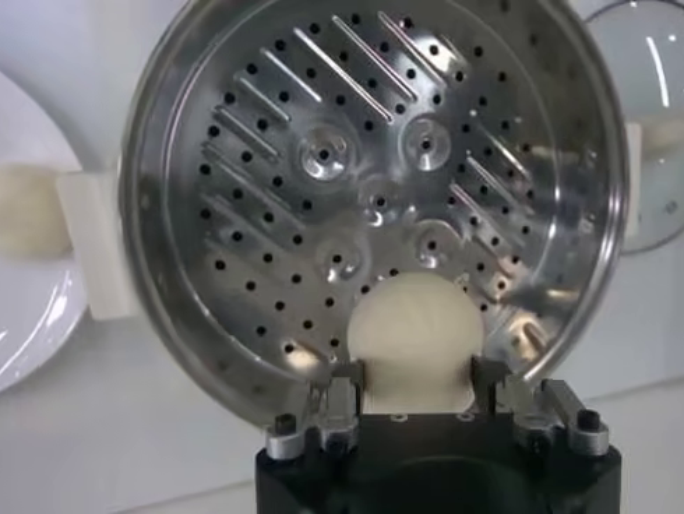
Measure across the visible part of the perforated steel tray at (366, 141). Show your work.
Actual size ≈ 29.5 cm
Edge pixels: (122, 211), (624, 211)
Size in the image = 624 - 122 = 502 px
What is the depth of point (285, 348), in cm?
33.5
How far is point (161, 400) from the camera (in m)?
0.461
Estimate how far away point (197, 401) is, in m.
0.471
